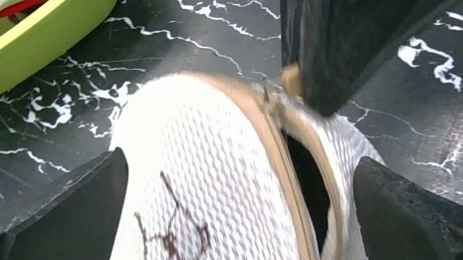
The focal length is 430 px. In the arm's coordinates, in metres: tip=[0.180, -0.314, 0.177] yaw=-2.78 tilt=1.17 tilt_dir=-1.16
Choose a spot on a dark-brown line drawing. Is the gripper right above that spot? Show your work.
Dark-brown line drawing: pixel (167, 239)
Where the gripper would land: (237, 166)
Error right in the image ≈ -0.029 m
Error up in the image ≈ -0.024 m
Image right, in the arm's axes = (cos(yaw), sin(yaw)) = (cos(-2.78), sin(-2.78)) = (-0.935, -0.354)
Image up, in the arm's axes = (-sin(yaw), cos(yaw)) = (0.354, -0.935)
Move = error right * image right + error up * image up = -0.029 * (-0.935, -0.354) + (-0.024) * (0.354, -0.935) = (0.019, 0.033) m
Goal = tip + move = (0.180, -0.314) + (0.019, 0.033) = (0.199, -0.281) m
Distance to move = sqrt(0.019^2 + 0.033^2) = 0.038 m
Lined up (within 0.02 m)? 0.038 >= 0.02, so no
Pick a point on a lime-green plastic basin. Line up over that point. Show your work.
Lime-green plastic basin: pixel (23, 45)
Where the gripper would land: (237, 166)
Error right in the image ≈ -0.168 m
Error up in the image ≈ 0.106 m
Image right, in the arm's axes = (cos(yaw), sin(yaw)) = (cos(-2.78), sin(-2.78)) = (-0.935, -0.354)
Image up, in the arm's axes = (-sin(yaw), cos(yaw)) = (0.354, -0.935)
Move = error right * image right + error up * image up = -0.168 * (-0.935, -0.354) + 0.106 * (0.354, -0.935) = (0.195, -0.040) m
Goal = tip + move = (0.180, -0.314) + (0.195, -0.040) = (0.375, -0.354) m
Distance to move = sqrt(0.195^2 + (-0.040)^2) = 0.199 m
Lined up before the move (within 0.02 m)? 0.199 >= 0.02, so no
